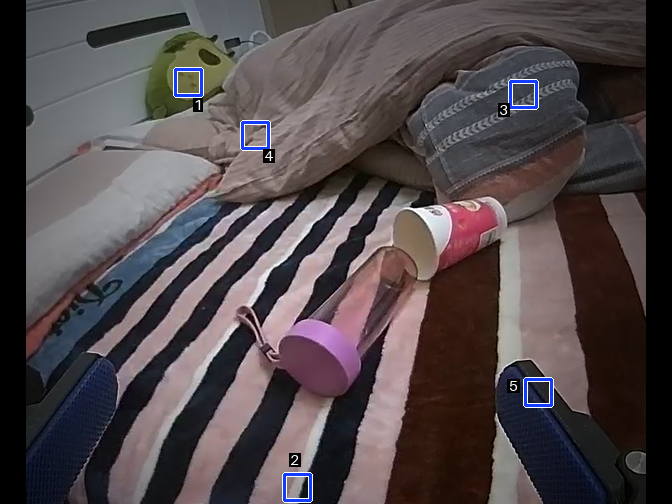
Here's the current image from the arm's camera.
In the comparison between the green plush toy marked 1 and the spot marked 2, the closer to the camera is the spot marked 2.
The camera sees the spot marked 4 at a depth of 89.2 centimetres.
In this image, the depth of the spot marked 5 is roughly 9.6 centimetres.
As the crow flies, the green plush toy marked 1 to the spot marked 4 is 52.4 centimetres.
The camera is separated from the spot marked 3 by 51.7 centimetres.
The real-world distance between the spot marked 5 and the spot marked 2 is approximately 26.7 centimetres.
